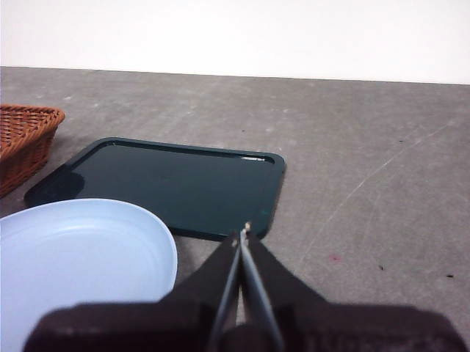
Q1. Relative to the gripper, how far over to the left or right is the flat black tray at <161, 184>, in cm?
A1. Just about 9.2 cm to the left.

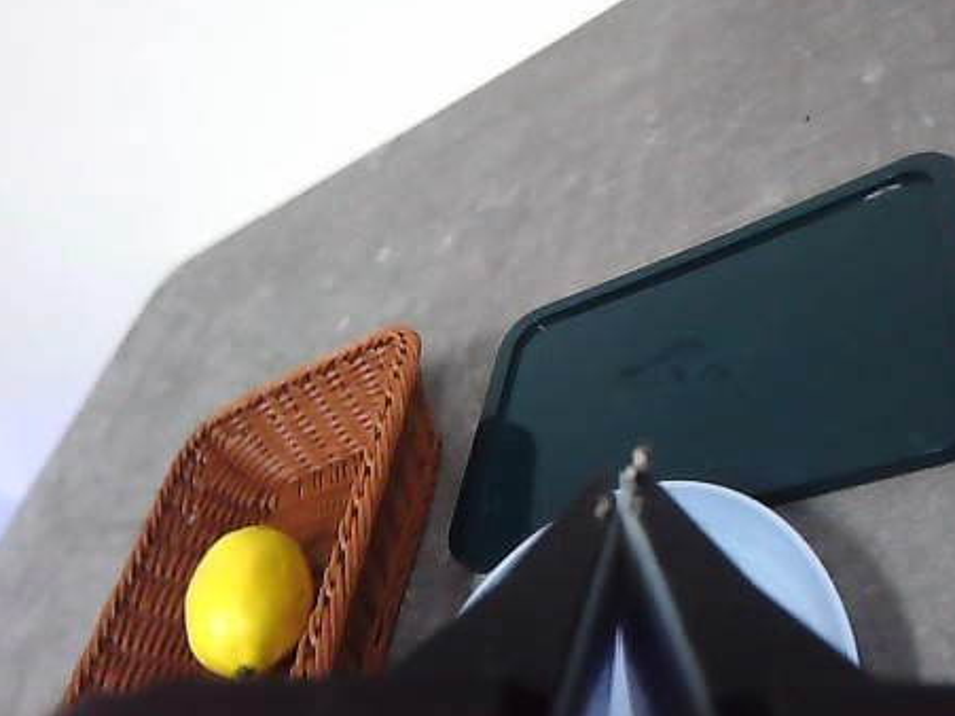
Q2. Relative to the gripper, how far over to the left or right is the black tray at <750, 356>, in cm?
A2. Just about 5.8 cm to the right.

